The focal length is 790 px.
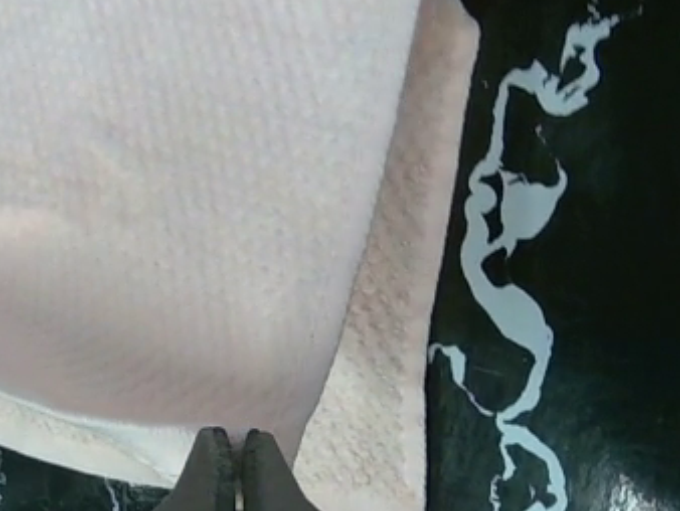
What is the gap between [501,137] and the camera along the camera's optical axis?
20.4 centimetres

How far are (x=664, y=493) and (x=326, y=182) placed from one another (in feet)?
0.38

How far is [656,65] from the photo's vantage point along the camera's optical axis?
19.0 cm

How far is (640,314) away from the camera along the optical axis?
0.643 ft

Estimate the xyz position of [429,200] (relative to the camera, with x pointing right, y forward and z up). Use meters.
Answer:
(0.023, 0.211, 0.014)

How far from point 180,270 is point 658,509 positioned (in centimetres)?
14.3

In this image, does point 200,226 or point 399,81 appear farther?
point 200,226

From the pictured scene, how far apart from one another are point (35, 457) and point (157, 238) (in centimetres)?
11.0

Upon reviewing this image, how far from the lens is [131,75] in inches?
9.00

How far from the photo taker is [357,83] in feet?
0.68

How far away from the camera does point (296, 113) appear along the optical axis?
0.21 m

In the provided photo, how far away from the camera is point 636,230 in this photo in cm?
19.5

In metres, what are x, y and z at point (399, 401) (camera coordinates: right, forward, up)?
(0.016, 0.219, -0.041)

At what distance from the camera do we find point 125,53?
0.23 metres

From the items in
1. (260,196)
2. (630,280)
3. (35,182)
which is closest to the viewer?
(630,280)

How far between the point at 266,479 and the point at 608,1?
0.14m

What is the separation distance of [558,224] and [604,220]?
0.01 m

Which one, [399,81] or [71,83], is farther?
[71,83]

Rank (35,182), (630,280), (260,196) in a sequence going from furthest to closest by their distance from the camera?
1. (35,182)
2. (260,196)
3. (630,280)

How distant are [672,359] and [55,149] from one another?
0.18 m

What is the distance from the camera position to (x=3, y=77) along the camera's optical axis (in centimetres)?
24.1

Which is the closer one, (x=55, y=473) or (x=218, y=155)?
(x=218, y=155)

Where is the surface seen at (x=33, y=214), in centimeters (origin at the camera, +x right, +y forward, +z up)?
(-9.7, 24.3, 1.3)
